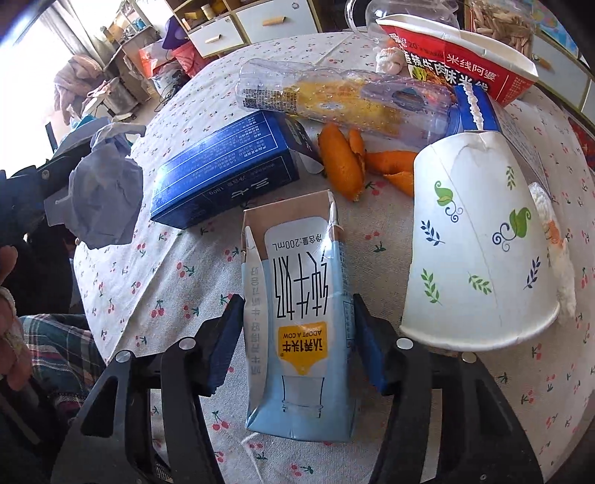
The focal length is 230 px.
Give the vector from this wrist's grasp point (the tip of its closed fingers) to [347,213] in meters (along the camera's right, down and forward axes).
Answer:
(0.032, -0.056, 0.018)

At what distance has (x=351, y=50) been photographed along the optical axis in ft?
0.787

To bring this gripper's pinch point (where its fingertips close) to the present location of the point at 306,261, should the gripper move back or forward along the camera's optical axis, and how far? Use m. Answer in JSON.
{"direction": "back", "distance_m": 0.023}

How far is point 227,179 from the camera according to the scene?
139 mm

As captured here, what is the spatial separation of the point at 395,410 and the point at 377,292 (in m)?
0.080

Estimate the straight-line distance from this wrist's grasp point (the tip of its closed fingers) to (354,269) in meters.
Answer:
0.039

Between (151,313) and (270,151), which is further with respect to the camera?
(151,313)

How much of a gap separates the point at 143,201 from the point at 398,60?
1.127ft

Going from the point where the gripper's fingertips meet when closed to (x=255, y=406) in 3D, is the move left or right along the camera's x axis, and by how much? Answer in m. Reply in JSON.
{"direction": "left", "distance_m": 0.021}

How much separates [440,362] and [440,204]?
60 millimetres

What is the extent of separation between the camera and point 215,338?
0.258 feet

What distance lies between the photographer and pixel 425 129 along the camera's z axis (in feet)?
0.395

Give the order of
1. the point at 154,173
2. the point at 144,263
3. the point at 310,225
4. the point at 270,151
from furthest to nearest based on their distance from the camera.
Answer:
the point at 154,173, the point at 144,263, the point at 270,151, the point at 310,225

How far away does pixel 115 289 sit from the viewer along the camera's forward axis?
0.183m

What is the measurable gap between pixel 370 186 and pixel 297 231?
0.071 metres

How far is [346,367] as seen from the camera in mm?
81

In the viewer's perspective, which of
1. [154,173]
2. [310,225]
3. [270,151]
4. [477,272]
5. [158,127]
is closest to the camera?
[477,272]

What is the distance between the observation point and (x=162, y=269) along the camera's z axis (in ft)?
0.564

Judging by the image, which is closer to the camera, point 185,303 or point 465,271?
point 465,271

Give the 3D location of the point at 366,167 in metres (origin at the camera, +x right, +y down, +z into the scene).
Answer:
(0.048, -0.053, 0.149)

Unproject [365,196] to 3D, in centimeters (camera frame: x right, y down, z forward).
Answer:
(4.6, -3.1, 14.7)

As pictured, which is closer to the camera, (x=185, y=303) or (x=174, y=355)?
(x=174, y=355)

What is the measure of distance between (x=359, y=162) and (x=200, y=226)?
13.1 centimetres

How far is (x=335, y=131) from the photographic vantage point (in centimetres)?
15.6

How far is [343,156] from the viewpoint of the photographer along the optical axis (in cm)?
14.0

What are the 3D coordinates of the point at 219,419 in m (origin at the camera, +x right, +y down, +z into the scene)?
(-0.051, 0.116, 0.112)

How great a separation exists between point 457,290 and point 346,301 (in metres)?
0.047
